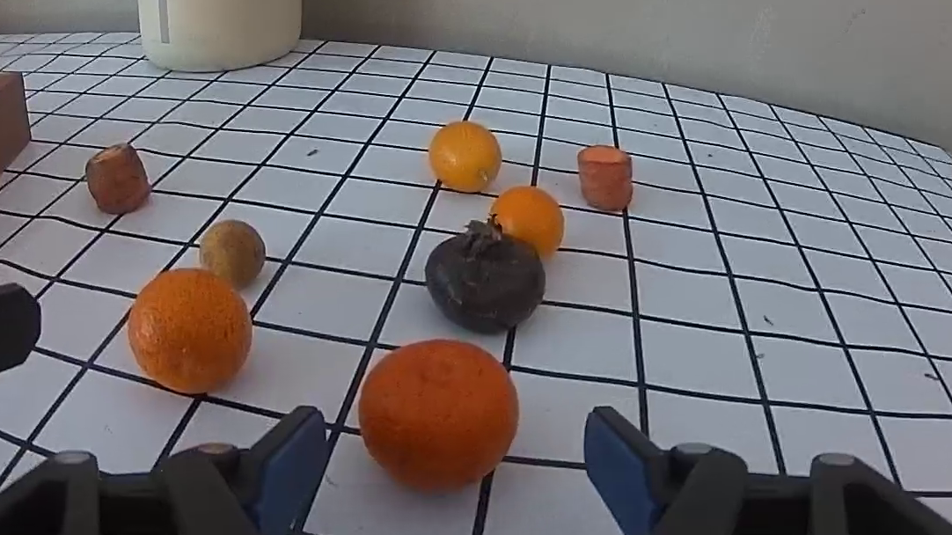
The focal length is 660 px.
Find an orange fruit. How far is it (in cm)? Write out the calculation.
Position in the image: (437, 407)
Opposite edges: (358, 415), (517, 415)
Size in pixels = 517 - 358 = 159 px
Real size ~ 3.6 cm
Depth = focal length * real size / size in pixels = 660 * 3.6 / 159 = 14.9 cm
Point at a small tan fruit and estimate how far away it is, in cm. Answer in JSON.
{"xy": [232, 249], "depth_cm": 23.1}
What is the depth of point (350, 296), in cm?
24.6
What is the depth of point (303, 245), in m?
0.274
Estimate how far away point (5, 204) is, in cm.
28.4
